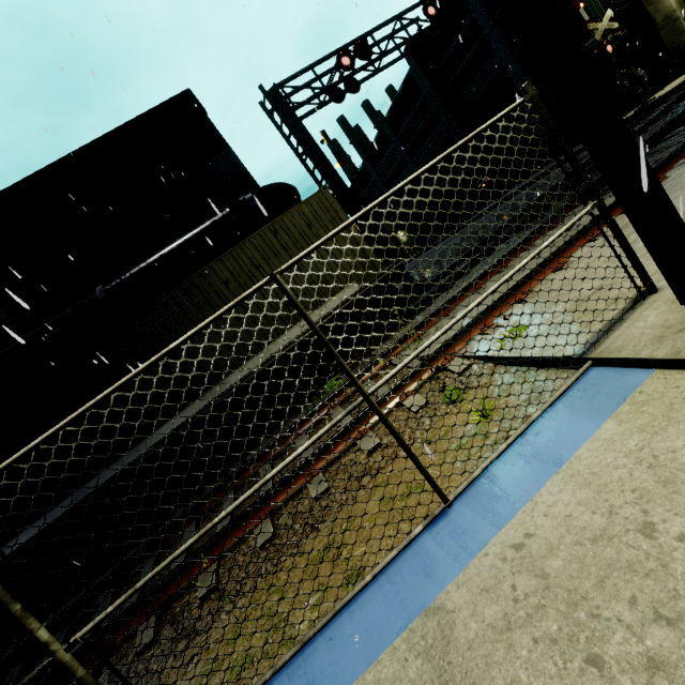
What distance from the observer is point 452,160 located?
1407 inches

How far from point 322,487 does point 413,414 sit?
138cm

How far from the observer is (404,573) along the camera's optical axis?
227 centimetres

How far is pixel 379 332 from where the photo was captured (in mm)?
10734

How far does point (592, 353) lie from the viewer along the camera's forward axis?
2.81 metres

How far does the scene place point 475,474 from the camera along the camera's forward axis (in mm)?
2543

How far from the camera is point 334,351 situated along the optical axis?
2.34 metres

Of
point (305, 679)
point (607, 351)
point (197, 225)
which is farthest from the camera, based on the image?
point (197, 225)

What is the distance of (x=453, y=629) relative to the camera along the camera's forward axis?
1762 millimetres

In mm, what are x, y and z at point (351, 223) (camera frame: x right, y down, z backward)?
(64, -834, -2395)

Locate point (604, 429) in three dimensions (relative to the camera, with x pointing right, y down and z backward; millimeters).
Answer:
(1695, 565, -2219)

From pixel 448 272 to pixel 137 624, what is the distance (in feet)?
37.6

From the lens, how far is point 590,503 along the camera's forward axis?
1863mm

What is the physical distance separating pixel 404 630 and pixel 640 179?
323cm

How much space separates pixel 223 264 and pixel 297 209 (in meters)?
2.31

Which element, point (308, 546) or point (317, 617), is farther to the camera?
point (308, 546)

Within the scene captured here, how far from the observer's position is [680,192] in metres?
4.57

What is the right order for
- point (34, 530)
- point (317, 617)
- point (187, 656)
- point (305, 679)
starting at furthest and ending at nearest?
1. point (34, 530)
2. point (187, 656)
3. point (317, 617)
4. point (305, 679)

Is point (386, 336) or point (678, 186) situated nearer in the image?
point (678, 186)

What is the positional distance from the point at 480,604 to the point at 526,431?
132cm

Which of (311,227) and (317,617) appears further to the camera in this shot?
(311,227)

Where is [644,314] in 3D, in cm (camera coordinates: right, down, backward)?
(248, -23, -281)

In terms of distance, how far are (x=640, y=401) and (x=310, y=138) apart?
12979mm
